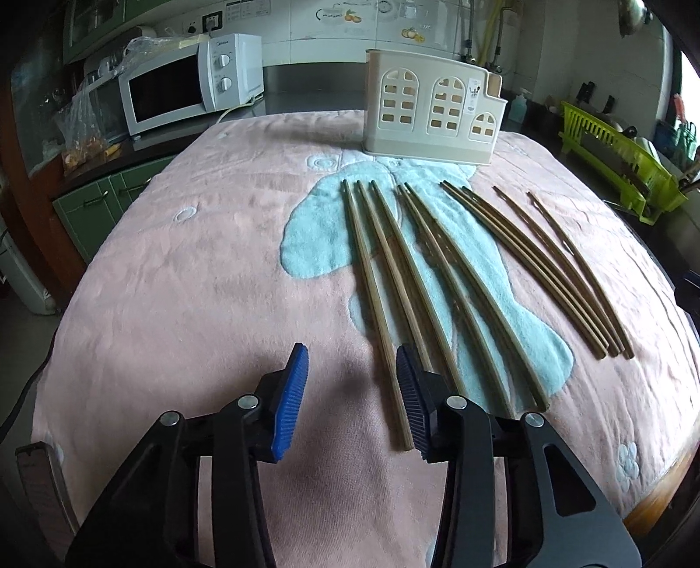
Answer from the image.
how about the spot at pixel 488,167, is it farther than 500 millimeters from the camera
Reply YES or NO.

NO

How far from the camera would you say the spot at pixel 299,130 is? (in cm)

39.0 centimeters

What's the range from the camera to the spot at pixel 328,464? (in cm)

10.3 centimeters

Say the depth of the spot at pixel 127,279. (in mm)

167 millimeters

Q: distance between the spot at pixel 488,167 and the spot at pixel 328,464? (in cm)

39.6 centimeters

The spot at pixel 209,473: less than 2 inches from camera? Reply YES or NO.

NO

